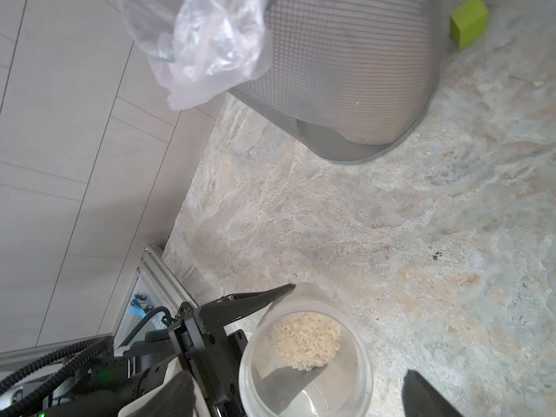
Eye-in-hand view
Determine the axial distance between the fingertips and the small green block. No need to be exact.
Around 32 cm.
wrist view, fingers at the small green block, up or down?
Up.
how far is the small green block off the gripper centerline, left or right? No need to be exact.
Right: 21 cm.
